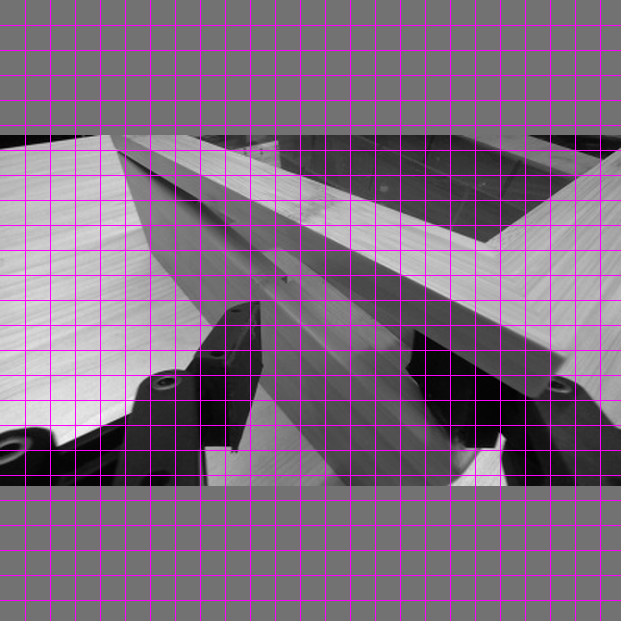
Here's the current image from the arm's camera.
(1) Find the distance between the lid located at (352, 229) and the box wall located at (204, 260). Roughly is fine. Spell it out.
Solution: Ninety-seven millimetres.
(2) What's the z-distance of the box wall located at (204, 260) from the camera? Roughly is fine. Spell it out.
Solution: One hundred forty-nine millimetres.
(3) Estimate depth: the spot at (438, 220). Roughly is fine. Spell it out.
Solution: Two hundred fourteen millimetres.
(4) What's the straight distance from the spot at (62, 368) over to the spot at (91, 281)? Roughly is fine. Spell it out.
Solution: Seventy millimetres.
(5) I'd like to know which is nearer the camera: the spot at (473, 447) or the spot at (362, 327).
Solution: The spot at (473, 447).
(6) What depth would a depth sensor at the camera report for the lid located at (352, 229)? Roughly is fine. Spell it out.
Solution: Seventy-three millimetres.
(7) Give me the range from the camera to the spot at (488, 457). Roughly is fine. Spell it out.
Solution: One hundred fifty-three millimetres.
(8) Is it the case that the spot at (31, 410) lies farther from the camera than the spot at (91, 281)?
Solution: No.
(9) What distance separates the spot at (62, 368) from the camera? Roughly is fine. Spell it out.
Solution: One hundred sixty-nine millimetres.
